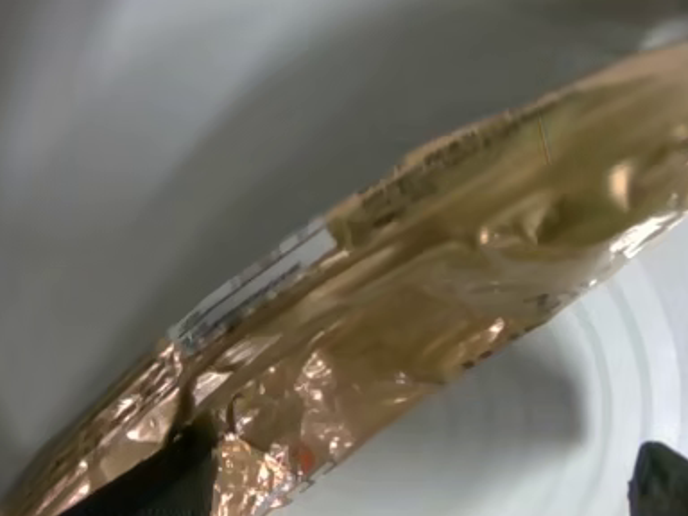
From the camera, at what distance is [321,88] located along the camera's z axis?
3.99 inches

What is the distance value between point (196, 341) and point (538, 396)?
2.38 inches

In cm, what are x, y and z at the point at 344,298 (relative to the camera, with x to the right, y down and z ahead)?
(0.0, 0.6, 8.9)

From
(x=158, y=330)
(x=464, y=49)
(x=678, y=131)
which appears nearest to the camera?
(x=678, y=131)

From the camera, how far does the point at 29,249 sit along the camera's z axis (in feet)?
0.382

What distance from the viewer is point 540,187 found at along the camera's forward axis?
0.260 feet

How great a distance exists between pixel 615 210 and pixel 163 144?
0.078m

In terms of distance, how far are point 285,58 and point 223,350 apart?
0.050 m

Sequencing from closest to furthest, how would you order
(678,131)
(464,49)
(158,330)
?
(678,131), (464,49), (158,330)

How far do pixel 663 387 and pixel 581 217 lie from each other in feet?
0.144

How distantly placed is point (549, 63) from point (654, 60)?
0.019 metres

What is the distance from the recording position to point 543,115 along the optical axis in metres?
0.079

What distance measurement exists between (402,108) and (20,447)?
100mm

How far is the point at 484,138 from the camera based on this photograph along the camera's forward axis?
0.082 m

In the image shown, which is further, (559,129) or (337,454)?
(337,454)

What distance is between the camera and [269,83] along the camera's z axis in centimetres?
10.3

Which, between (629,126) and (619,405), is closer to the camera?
(629,126)

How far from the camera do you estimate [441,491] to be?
0.365 ft

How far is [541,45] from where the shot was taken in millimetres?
91

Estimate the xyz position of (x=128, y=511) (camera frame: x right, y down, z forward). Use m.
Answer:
(-0.026, 0.031, 0.074)

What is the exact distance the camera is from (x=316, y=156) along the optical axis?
0.344 ft

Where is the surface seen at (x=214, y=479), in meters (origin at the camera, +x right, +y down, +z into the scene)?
(-0.022, 0.038, 0.102)

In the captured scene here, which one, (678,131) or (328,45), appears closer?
(678,131)
